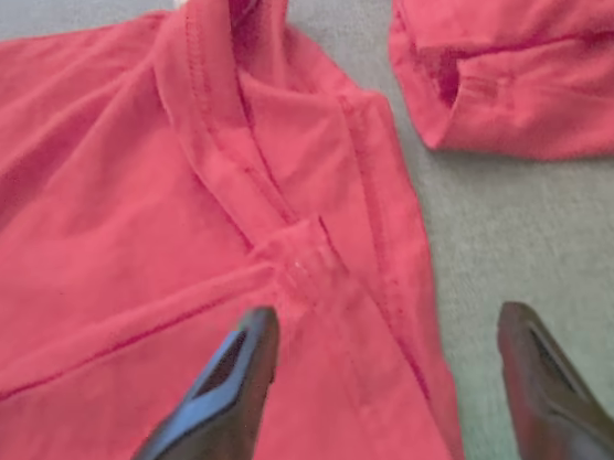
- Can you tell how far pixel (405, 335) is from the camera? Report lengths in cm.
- roughly 14.1 cm
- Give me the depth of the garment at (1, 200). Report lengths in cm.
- roughly 19.9 cm
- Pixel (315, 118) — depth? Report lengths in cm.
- roughly 18.3 cm
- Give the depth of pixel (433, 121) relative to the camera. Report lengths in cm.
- roughly 18.7 cm
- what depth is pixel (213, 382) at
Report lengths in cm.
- roughly 8.9 cm
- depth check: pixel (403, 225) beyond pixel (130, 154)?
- no
